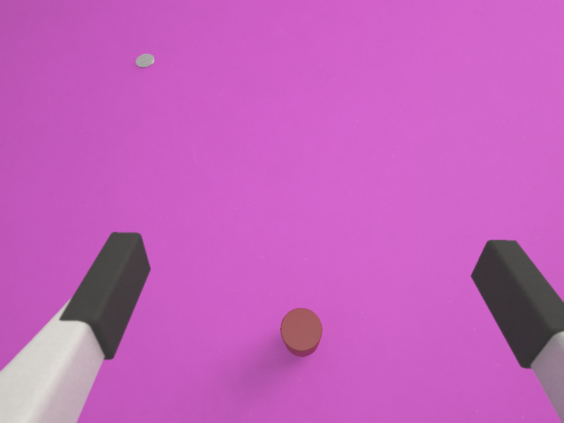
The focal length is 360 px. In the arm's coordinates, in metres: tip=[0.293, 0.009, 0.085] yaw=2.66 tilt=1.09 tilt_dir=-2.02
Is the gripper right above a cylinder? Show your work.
Cylinder: pixel (301, 331)
Going straight down, the gripper lands at: (307, 329)
Error right in the picture ≈ -0.005 m
Error up in the picture ≈ -0.001 m
Picture right, in the arm's axes = (cos(yaw), sin(yaw)) = (cos(2.66), sin(2.66)) = (-0.886, 0.463)
Picture up, in the arm's axes = (-sin(yaw), cos(yaw)) = (-0.463, -0.886)
Move = error right · picture right + error up · picture up = -0.005 · (-0.886, 0.463) + (-0.001) · (-0.463, -0.886) = (0.005, -0.001) m
Target = tip + move = (0.293, 0.009) + (0.005, -0.001) = (0.298, 0.008) m
Length of the move = √(0.005² + (-0.001)²) = 0.005 m
Lined up (within 0.02 m)? 0.005 < 0.02, so yes
